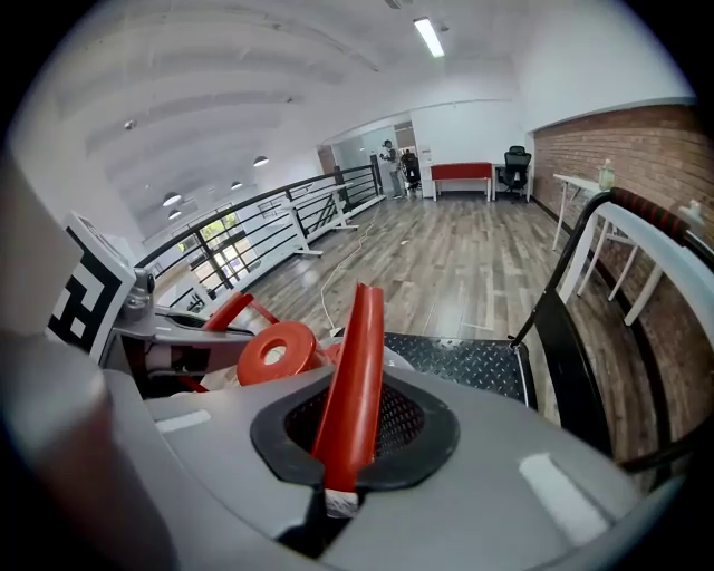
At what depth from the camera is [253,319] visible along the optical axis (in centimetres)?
137.8

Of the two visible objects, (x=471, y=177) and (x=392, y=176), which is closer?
(x=471, y=177)

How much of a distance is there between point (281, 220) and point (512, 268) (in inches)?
112.89

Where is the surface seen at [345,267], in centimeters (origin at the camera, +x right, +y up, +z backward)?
(-14.5, 16.0, -176.0)

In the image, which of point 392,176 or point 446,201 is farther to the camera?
point 392,176

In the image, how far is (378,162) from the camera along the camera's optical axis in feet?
13.654

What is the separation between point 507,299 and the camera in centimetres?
90.2

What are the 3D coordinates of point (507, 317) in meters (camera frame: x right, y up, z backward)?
(0.888, -0.211, -0.807)

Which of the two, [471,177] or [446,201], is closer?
[471,177]

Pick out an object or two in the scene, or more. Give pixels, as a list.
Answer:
- cap (277,350)

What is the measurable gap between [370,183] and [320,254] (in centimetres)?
332.4

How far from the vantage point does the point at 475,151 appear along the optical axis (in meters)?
2.561

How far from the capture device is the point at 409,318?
3.360ft

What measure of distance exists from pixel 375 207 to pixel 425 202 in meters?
1.128

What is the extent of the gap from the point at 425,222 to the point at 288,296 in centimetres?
205.7

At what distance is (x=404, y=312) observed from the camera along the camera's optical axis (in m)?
1.070

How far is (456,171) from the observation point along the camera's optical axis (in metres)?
2.567

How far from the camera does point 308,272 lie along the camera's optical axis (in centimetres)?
185.0
